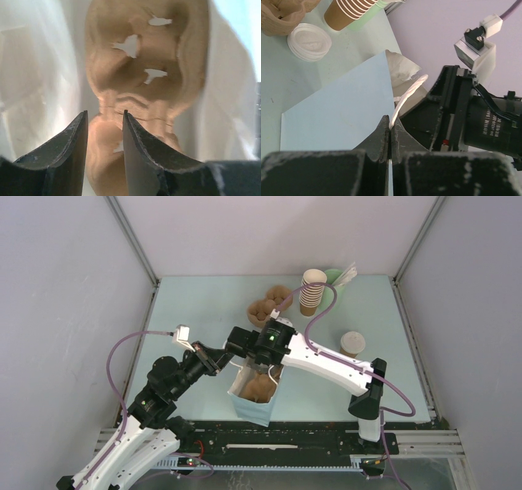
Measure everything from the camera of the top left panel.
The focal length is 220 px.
Estimate depth: pixel (255,10). Measure in centimeters. Reply in plain English.
Its depth is about 30.7cm.
Compute the depth of pixel (182,159) in camera coordinates. Measure in centimeters. Reply in plain English.
Estimated at 7.9cm.
what is the distance from camera to pixel (256,14) minus the distance to pixel (132,141)
Measure in centimeters. Reply in plain English.
Looks like 20.7cm.
In this image, is pixel (243,16) over 45cm away from the camera? Yes or no?
No.
